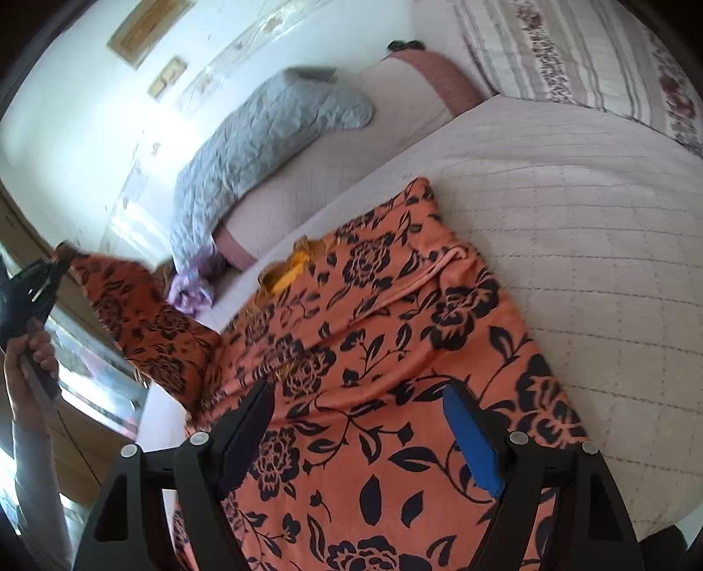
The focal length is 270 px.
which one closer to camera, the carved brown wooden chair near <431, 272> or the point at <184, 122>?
not visible
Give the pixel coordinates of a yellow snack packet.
yellow snack packet not found
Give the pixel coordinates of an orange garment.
<374, 343>
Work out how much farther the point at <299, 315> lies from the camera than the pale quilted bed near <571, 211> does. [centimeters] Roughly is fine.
15 cm
